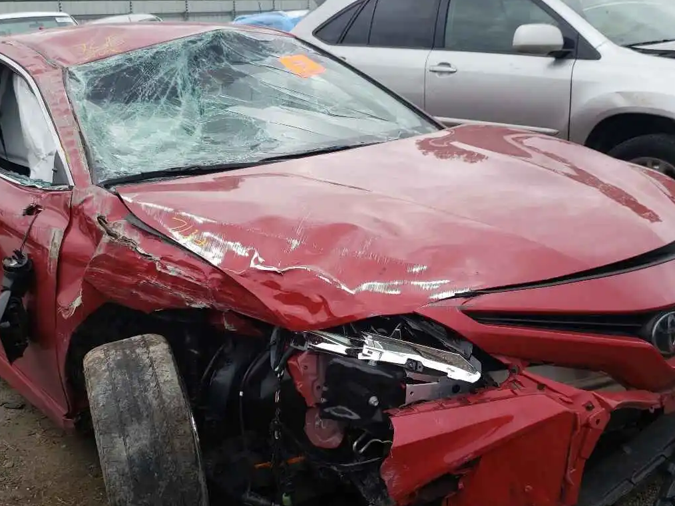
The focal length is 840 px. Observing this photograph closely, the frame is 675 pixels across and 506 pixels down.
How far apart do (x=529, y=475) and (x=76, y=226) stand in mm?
1557

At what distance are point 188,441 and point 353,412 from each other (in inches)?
18.4

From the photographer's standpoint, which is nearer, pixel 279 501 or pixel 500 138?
pixel 279 501

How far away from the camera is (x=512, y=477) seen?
1911 millimetres

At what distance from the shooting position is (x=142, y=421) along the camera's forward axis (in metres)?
2.23

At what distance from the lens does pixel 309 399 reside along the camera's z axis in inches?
84.5

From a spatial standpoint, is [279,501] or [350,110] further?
[350,110]

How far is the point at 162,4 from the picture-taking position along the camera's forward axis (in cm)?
3590

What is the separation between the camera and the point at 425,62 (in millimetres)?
5902

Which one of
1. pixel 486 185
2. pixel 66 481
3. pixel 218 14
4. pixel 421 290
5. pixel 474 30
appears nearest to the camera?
pixel 421 290

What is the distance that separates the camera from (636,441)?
7.39 ft

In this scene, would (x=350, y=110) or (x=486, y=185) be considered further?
(x=350, y=110)

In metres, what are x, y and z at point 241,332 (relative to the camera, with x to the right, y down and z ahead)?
(-0.26, 0.22, 2.30)

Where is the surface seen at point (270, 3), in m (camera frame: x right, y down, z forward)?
(-3.20, -11.89, 40.05)

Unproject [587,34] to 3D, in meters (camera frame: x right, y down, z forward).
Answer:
(1.52, -1.33, 5.20)

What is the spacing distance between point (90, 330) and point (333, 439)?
0.92m

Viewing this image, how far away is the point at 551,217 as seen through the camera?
2309mm

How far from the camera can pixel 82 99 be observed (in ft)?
9.92

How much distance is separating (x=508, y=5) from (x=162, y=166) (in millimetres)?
3531

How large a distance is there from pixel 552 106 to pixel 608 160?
7.76 feet

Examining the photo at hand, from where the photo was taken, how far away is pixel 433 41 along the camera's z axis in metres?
5.95

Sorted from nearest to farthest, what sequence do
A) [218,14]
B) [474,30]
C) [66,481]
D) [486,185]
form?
[486,185] → [66,481] → [474,30] → [218,14]

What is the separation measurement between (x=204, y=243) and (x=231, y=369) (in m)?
0.38
